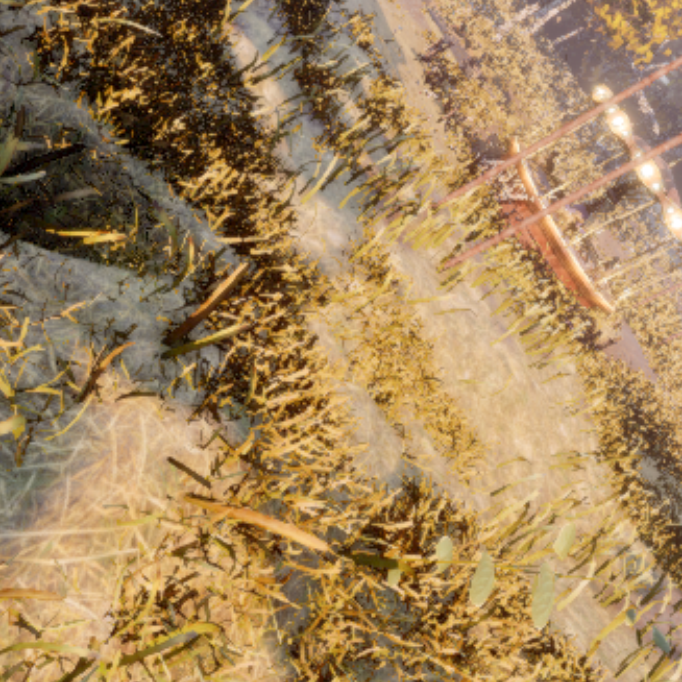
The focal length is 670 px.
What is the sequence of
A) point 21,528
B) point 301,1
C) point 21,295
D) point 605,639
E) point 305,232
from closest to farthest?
point 21,528
point 21,295
point 305,232
point 605,639
point 301,1

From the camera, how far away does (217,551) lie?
16.3ft

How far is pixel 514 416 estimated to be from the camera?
1360 cm

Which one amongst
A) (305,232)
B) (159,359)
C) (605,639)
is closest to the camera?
(159,359)

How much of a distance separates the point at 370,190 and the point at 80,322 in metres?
8.60

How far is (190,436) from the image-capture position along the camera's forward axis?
4.81 metres

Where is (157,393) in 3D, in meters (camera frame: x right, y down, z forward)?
(-1.30, 0.33, 4.92)

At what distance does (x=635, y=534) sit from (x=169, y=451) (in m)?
13.2

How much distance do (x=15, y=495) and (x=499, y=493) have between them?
30.7 feet

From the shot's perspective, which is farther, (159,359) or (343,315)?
(343,315)

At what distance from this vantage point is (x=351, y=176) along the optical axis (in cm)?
1317

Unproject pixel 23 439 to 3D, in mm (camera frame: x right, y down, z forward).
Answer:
(-1753, 510, 3894)

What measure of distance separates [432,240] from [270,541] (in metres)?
10.6

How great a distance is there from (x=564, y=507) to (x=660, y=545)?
340cm

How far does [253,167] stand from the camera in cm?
1047

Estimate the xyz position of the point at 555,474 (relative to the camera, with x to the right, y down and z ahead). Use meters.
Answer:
(4.59, 2.73, 14.54)

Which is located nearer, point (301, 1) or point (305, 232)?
point (305, 232)

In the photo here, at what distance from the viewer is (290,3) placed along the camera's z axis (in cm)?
1474

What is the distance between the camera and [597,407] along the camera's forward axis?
17.6 m

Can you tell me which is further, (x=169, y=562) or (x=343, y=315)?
(x=343, y=315)

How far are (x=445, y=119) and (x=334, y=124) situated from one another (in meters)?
10.5

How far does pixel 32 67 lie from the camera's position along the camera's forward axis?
17.3 ft

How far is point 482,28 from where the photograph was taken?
39894 mm
